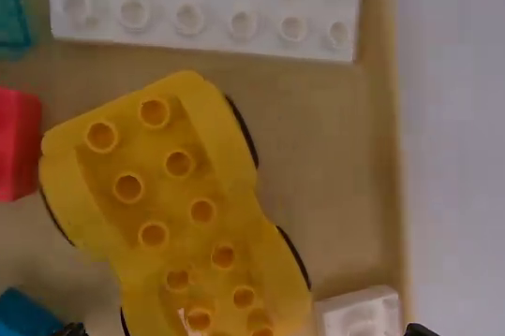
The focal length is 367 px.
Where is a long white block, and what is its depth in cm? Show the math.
Pixel: (205, 17)
Opposite edges: (50, 24), (357, 24)
Span in the image = 357 - 50 = 307 px
Real span: about 9.8 cm
Depth = focal length * real span / span in the image = 367 * 9.8 / 307 = 11.7 cm
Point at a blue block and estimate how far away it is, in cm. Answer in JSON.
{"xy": [13, 330], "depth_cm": 11.5}
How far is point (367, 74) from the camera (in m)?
0.137
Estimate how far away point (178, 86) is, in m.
0.107
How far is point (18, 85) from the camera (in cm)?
11.7
